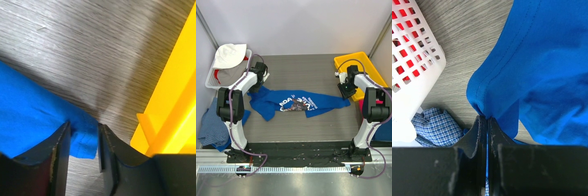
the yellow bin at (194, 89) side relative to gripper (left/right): Right.
